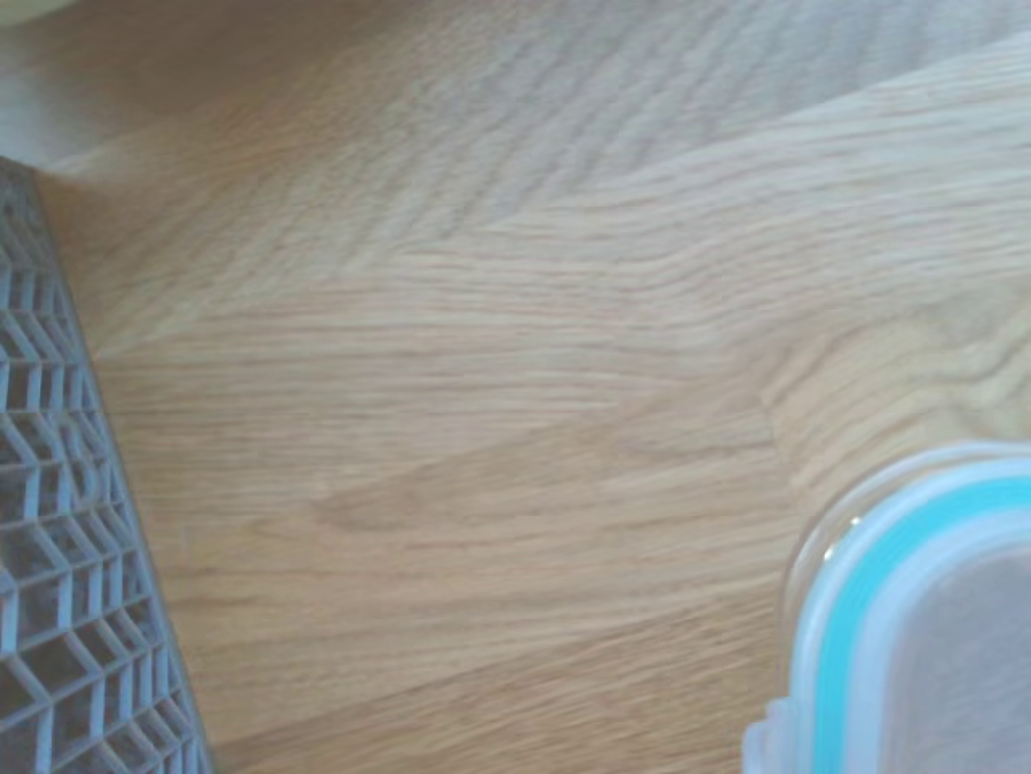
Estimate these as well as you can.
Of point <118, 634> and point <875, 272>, point <875, 272> is lower.
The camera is 23.1 cm above the tabletop.
